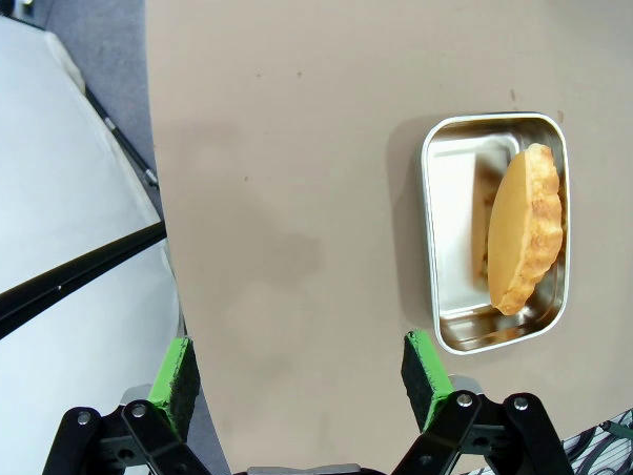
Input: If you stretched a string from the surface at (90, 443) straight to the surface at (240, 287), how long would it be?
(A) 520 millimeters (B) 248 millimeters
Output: B
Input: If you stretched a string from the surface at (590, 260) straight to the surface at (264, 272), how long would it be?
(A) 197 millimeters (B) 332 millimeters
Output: B
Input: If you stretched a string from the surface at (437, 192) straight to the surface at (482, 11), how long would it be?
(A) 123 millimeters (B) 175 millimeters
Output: B
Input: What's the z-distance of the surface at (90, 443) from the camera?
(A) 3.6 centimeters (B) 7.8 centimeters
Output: B
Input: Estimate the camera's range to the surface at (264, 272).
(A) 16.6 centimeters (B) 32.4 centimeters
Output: B
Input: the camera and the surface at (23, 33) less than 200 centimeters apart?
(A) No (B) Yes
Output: B
